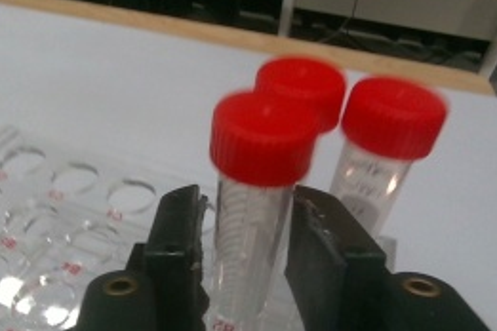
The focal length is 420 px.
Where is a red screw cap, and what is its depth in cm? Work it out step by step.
Pixel: (301, 78)
Edge pixels: (268, 61), (339, 106)
Size in the image = √((339 − 268)² + (106 − 61)²) = 84 px
Physical size ≈ 2.0 cm
Distance = focal length × physical size ÷ size in the image = 420 × 2.0 ÷ 84 = 10.0 cm
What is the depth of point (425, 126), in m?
0.085
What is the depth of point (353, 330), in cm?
7.5
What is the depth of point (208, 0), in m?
1.913
